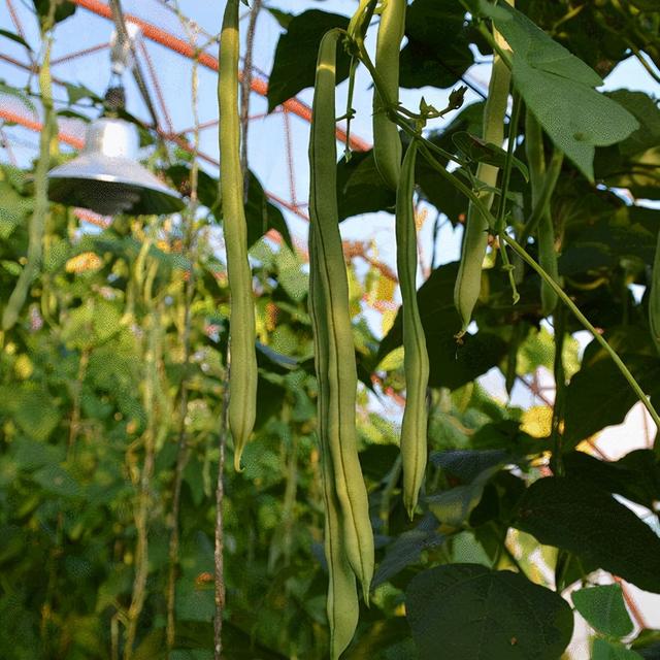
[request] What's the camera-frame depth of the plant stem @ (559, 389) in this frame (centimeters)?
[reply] 89 cm
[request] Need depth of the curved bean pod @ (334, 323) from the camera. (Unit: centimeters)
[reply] 60 cm
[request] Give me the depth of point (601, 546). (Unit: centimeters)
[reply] 82 cm
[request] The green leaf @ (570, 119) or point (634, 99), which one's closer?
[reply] the green leaf @ (570, 119)
